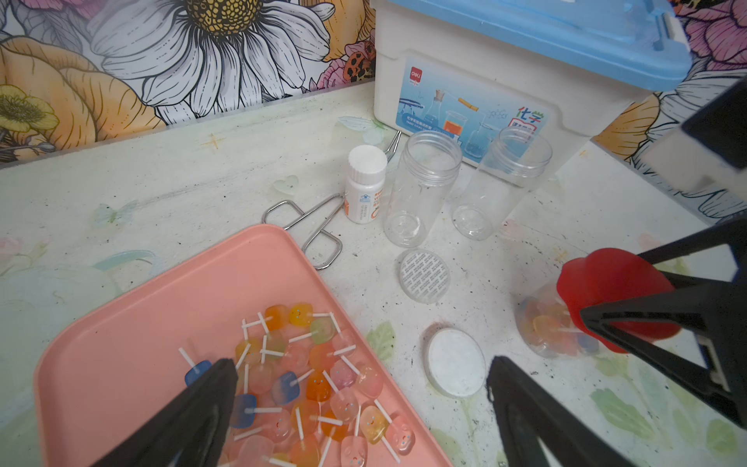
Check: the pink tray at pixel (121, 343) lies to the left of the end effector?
Yes

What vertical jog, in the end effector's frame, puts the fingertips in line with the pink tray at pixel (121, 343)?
Move 10.3 cm down.

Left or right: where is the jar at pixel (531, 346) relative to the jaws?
Going by the photo, right.

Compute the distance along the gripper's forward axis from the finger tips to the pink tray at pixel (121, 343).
Around 10.0 cm to go.

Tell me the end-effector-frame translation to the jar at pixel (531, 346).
It's 16.4 cm right, 12.8 cm down and 11.8 cm forward.

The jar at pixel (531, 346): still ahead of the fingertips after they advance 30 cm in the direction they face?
No

